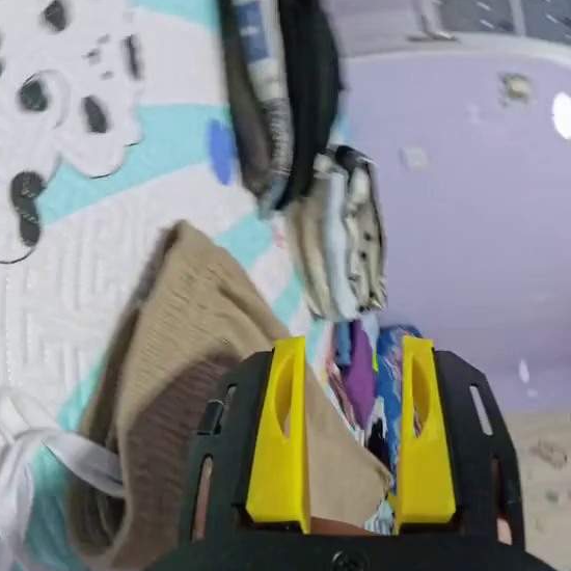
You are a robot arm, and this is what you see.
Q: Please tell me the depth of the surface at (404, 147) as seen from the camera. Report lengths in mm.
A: Its depth is about 1418 mm.
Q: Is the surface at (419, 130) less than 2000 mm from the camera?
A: Yes.
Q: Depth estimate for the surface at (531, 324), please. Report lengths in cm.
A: Close to 167.7 cm.
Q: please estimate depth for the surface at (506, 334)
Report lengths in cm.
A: Around 179.0 cm.
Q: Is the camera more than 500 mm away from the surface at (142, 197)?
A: No.
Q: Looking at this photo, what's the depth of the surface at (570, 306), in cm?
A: Approximately 149.5 cm.
